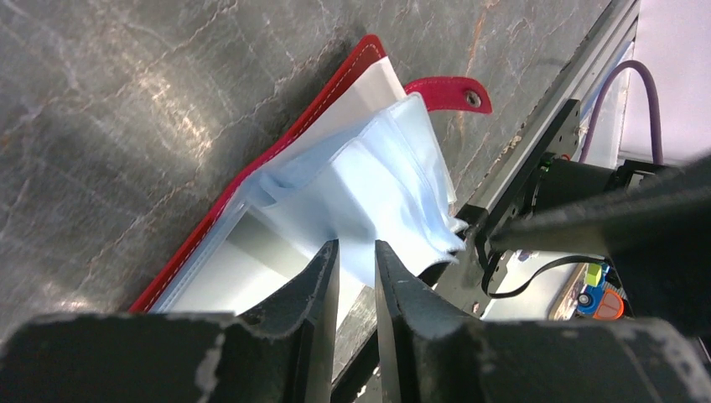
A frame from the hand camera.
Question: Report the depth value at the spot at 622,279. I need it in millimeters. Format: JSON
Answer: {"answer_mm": 160}

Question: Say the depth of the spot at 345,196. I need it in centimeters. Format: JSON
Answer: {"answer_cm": 13.8}

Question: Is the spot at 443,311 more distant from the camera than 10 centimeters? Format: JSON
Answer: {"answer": false}

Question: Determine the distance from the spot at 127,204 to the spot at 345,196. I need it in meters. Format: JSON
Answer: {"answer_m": 0.072}

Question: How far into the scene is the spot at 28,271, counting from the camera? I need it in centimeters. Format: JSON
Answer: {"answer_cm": 10.2}

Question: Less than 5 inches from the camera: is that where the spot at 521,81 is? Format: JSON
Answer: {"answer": false}

